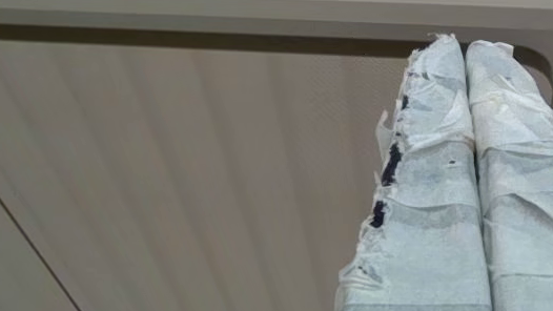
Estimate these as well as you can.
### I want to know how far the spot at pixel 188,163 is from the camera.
Somewhere near 493 millimeters.

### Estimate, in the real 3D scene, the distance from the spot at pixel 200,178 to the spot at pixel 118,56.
Just about 115 millimeters.

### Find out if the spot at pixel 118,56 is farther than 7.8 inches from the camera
Yes

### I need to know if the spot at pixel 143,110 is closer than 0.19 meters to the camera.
No

